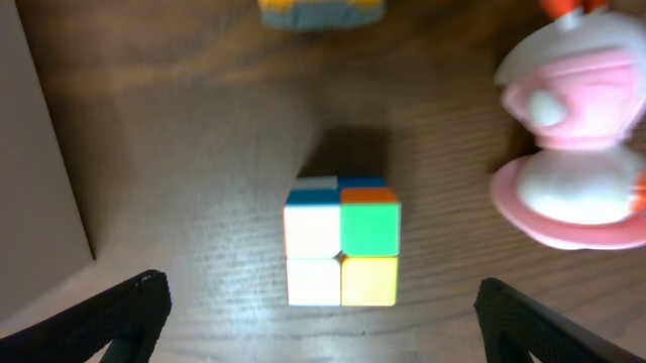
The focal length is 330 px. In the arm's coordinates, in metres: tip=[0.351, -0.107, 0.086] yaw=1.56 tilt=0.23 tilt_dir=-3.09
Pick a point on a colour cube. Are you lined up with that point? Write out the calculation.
Colour cube: pixel (341, 210)
Spot straight below the gripper: (321, 238)
Error right in the picture ≈ 0.009 m
Error up in the picture ≈ 0.013 m
Picture right, in the arm's axes = (cos(yaw), sin(yaw)) = (cos(1.56), sin(1.56)) = (0.011, 1.000)
Picture up, in the arm's axes = (-sin(yaw), cos(yaw)) = (-1.000, 0.011)
Move = error right × picture right + error up × picture up = 0.009 × (0.011, 1.000) + 0.013 × (-1.000, 0.011) = (-0.013, 0.009) m
Target = tip + move = (0.351, -0.107) + (-0.013, 0.009) = (0.338, -0.098) m
Distance to move = √((-0.013)² + 0.009²) = 0.016 m
Lined up (within 0.02 m)? 0.016 < 0.02, so yes
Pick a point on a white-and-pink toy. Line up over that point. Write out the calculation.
White-and-pink toy: pixel (568, 192)
Spot straight below the gripper: (321, 238)
Error right in the picture ≈ 0.108 m
Error up in the picture ≈ 0.021 m
Picture right, in the arm's axes = (cos(yaw), sin(yaw)) = (cos(1.56), sin(1.56)) = (0.011, 1.000)
Picture up, in the arm's axes = (-sin(yaw), cos(yaw)) = (-1.000, 0.011)
Move = error right × picture right + error up × picture up = 0.108 × (0.011, 1.000) + 0.021 × (-1.000, 0.011) = (-0.020, 0.108) m
Target = tip + move = (0.351, -0.107) + (-0.020, 0.108) = (0.331, 0.001) m
Distance to move = √((-0.020)² + 0.108²) = 0.110 m
Lined up before the move (within 0.02 m)? 0.110 ≥ 0.02, so no
